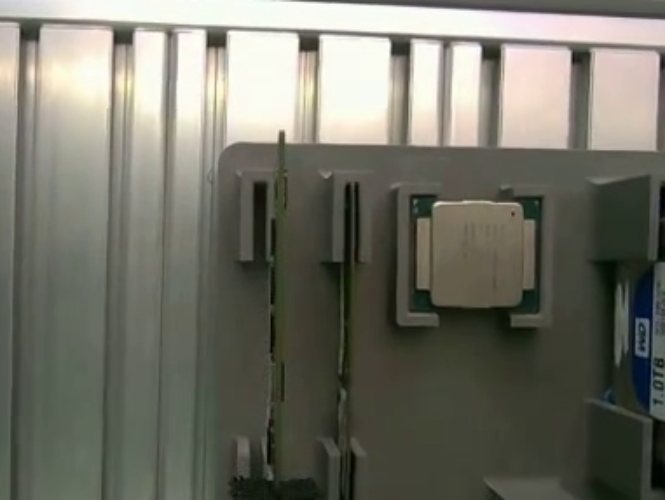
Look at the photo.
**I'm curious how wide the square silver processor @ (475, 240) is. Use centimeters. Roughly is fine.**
4

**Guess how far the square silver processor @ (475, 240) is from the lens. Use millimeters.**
278

